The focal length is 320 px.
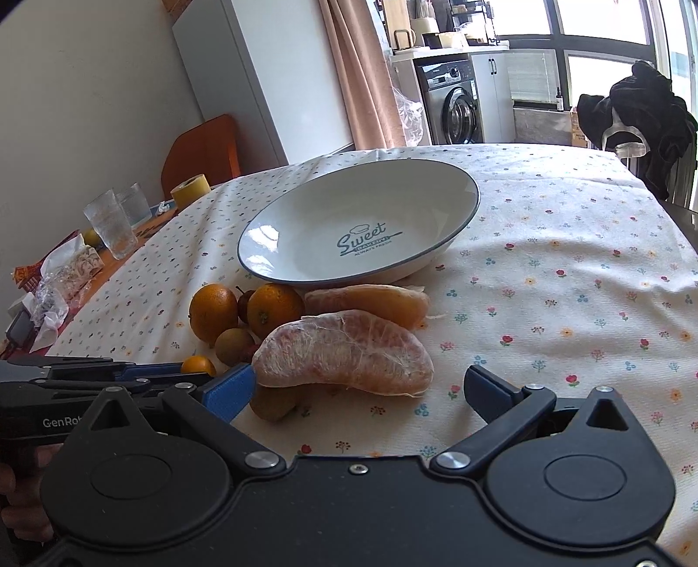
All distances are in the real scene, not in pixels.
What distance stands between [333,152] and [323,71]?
1.081 feet

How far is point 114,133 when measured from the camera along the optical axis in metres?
0.956

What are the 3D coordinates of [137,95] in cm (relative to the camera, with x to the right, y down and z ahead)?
(-94.2, -82.5, 96.7)

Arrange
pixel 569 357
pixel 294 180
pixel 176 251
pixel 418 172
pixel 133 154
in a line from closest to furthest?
1. pixel 569 357
2. pixel 418 172
3. pixel 176 251
4. pixel 294 180
5. pixel 133 154

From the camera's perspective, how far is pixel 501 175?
1.076 ft

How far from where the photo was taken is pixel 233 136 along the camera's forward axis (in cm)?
104.7

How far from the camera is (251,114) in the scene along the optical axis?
0.987 meters

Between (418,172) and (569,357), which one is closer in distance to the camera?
(569,357)

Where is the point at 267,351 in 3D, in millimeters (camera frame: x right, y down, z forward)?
(-45, 32, 156)

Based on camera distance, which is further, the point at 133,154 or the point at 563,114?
the point at 563,114

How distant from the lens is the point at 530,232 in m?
0.234

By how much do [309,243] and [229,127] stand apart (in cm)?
102.7

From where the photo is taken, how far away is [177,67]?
1.035 meters

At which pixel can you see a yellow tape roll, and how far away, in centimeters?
[189, 190], 55.8 centimeters

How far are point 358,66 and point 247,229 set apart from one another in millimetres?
1094

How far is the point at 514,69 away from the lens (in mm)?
1988

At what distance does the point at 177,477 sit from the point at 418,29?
2.305 m

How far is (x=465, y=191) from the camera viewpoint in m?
0.249
